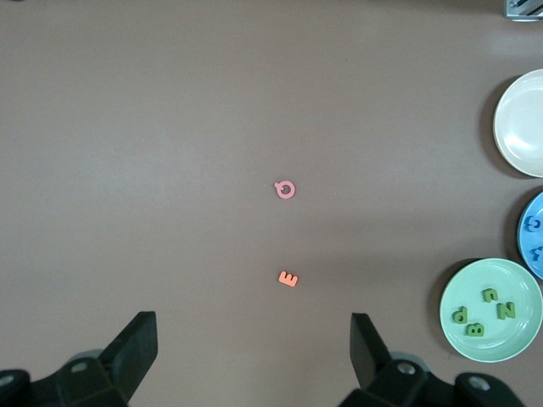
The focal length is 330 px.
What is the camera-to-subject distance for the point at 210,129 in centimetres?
60.3

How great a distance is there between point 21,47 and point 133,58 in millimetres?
197

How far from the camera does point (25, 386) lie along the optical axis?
0.323 ft

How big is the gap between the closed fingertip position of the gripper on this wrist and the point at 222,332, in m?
0.498

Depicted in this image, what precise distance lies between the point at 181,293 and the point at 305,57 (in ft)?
1.629

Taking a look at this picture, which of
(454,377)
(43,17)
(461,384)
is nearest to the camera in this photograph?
(461,384)

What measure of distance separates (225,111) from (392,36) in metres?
0.341

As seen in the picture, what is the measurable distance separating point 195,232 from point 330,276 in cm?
26.7

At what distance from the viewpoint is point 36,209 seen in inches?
23.55

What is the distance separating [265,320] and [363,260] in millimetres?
218

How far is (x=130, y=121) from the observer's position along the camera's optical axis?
59.7 centimetres

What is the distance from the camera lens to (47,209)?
1.965ft

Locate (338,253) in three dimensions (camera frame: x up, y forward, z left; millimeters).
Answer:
(-89, 622, -122)

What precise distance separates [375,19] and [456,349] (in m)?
0.636

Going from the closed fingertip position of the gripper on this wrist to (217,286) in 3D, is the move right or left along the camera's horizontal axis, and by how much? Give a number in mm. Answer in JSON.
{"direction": "left", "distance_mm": 96}

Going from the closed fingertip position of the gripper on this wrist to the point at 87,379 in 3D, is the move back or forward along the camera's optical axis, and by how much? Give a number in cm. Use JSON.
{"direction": "back", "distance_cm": 6.6}

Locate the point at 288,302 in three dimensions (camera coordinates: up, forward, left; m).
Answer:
(-0.181, 0.623, -0.026)

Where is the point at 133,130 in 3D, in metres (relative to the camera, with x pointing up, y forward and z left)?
(0.141, 0.598, 0.257)

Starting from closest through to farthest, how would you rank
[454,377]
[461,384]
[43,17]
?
[461,384], [43,17], [454,377]

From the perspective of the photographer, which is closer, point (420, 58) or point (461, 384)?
point (461, 384)

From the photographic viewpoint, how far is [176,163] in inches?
23.77

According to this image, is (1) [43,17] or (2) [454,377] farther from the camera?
(2) [454,377]

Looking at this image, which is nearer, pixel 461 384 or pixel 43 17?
pixel 461 384

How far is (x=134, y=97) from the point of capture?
0.595m

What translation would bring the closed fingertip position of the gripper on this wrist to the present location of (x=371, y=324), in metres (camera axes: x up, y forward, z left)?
(0.013, -0.027, -0.051)

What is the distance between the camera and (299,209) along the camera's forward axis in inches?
24.25

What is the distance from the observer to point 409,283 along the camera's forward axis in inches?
24.81
